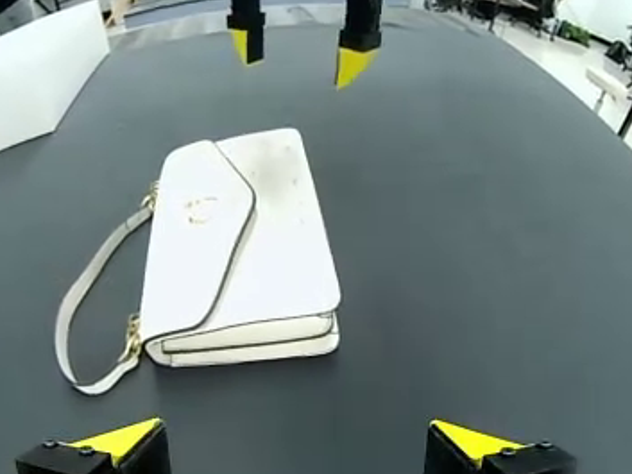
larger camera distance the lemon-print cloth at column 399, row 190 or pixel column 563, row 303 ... not in frame
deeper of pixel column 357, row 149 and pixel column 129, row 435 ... pixel column 357, row 149
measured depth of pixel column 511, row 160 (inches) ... 17.7
